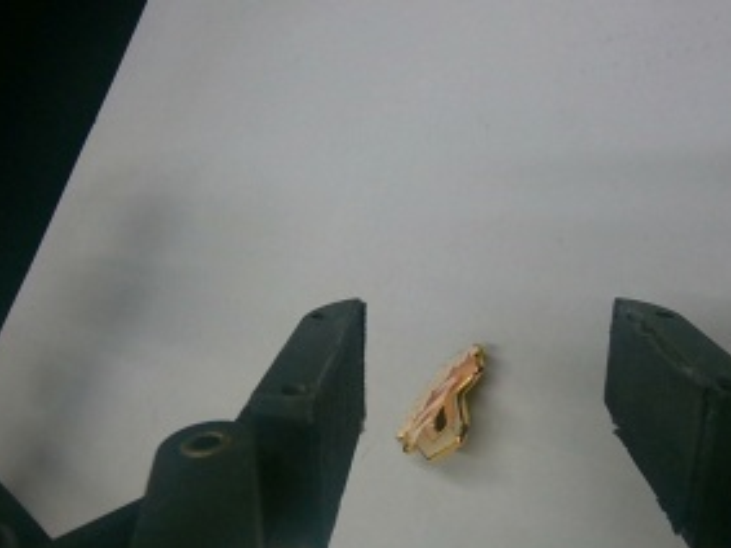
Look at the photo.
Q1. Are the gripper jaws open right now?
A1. Yes, the jaws are apart.

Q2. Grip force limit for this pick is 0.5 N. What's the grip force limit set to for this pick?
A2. The grip force limit is 0.5 N.

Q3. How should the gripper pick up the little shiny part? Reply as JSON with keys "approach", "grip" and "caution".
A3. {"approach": "centre the part between the jaws and come down to just above the surface", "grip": "close slowly with light force", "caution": "it is small and irregular, so it may twist or slip"}

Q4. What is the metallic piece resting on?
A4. It's lying on a pale, flat surface.

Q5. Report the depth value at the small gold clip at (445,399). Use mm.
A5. 160 millimeters

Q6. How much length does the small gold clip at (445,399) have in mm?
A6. 34 millimeters

